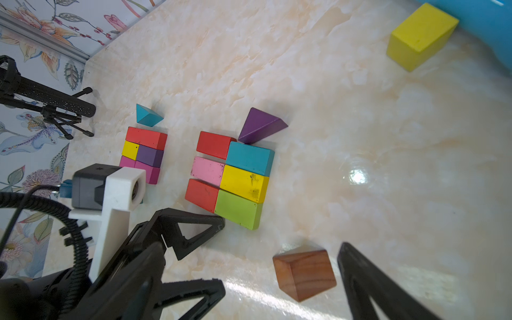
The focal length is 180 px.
What is the vertical displacement of the purple wedge at column 261, row 125 from the gripper axis in the gripper's frame? -> In gripper coordinates, the vertical delta from the gripper's pointing axis to the purple wedge at column 261, row 125 is 2.3 cm up.
Tool frame: the brown wedge at column 304, row 271's up/down offset from the tool axis? -> On the wrist cam picture, the brown wedge at column 304, row 271 is away from where the fingers aim, vertically, by 7.6 cm down.
Test item: indicate whether the purple wedge at column 261, row 125 is located left or right of the gripper. -> In the photo, the purple wedge at column 261, row 125 is found to the right of the gripper.
how far is the brown wedge at column 304, row 271 in front of gripper along the direction its pointing -> The gripper's remaining advance to be level with the brown wedge at column 304, row 271 is 4.0 cm.
In image terms, is the brown wedge at column 304, row 271 left of the end effector? Reply YES or NO. -> NO.
Tell me how much farther the gripper must advance to line up with the purple wedge at column 261, row 125. -> The along-axis distance from the fingertips to the purple wedge at column 261, row 125 works out to 13.3 cm.
